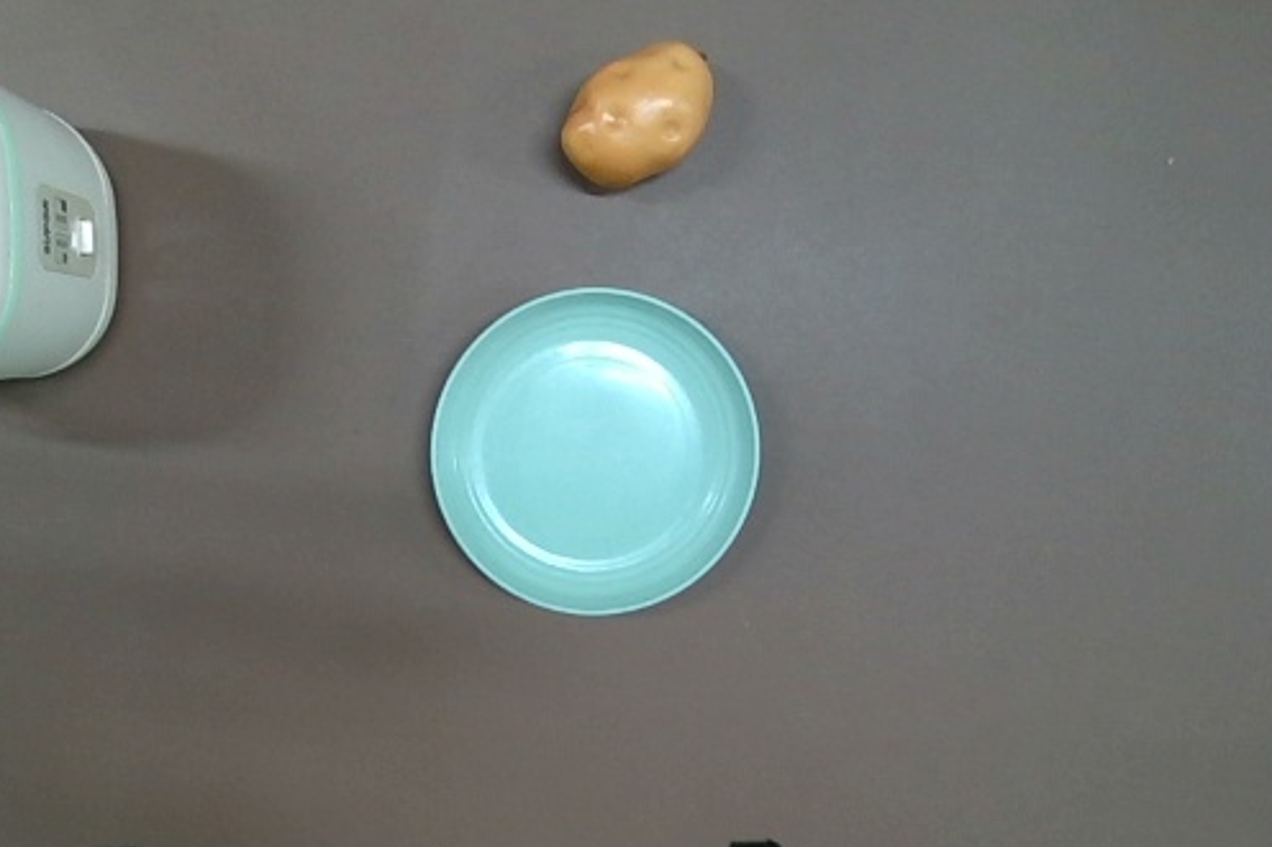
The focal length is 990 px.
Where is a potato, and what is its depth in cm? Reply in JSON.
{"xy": [642, 116], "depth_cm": 54.6}
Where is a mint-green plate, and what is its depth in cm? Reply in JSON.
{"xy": [598, 450], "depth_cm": 61.2}
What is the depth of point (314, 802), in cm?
65.5
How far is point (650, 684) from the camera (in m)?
0.637
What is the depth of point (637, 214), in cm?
60.2
